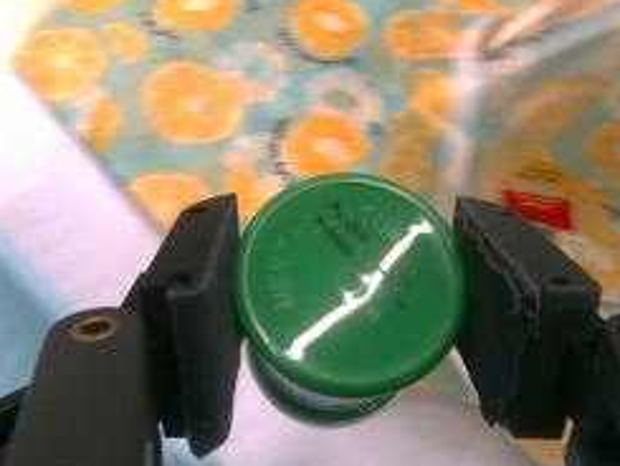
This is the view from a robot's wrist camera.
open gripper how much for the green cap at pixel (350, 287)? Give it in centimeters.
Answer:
Maybe 3.7 cm.
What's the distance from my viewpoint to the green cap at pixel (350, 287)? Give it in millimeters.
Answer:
About 86 mm from the camera.
